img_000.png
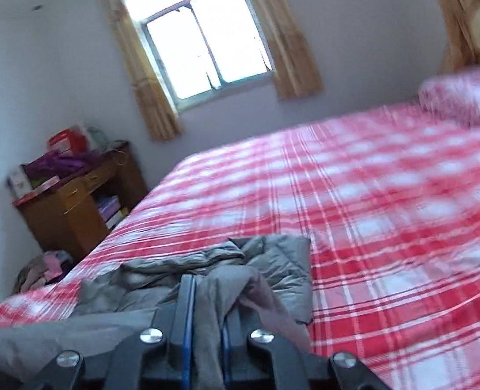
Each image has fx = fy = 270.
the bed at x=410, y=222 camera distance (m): 0.4
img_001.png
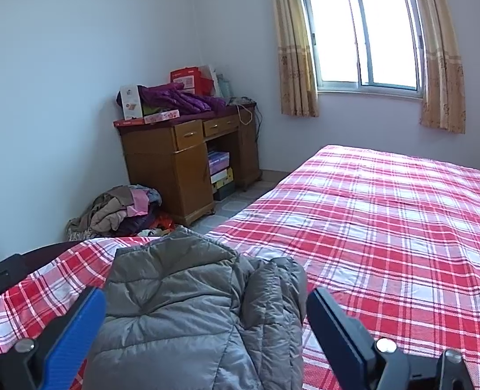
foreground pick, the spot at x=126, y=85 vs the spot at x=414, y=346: spot at x=414, y=346
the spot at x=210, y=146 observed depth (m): 2.2
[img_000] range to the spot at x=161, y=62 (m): 2.3
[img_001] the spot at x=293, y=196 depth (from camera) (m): 0.8
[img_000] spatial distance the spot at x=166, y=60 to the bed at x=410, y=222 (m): 2.5
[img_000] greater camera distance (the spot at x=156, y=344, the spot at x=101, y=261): spot at x=101, y=261
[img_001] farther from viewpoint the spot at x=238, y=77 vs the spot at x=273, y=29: spot at x=238, y=77
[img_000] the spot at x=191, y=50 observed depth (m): 2.2
